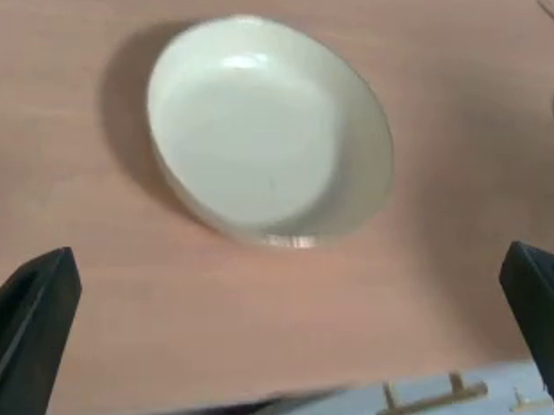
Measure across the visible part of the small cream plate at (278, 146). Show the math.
Real span ≈ 13.8 cm
Edges: (173, 41), (359, 227)
Span in the image = √((359 - 173)² + (227 - 41)²) = 263 px
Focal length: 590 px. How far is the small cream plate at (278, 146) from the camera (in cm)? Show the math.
Depth = focal length × real span / span in the image = 590 × 13.8 / 263 = 31.0 cm
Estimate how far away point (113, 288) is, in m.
0.280
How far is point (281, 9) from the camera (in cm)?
37.3
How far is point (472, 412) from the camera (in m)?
1.306
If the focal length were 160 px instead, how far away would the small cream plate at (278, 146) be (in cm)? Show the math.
Depth = focal length × real span / span in the image = 160 × 13.8 / 263 = 8.4 cm
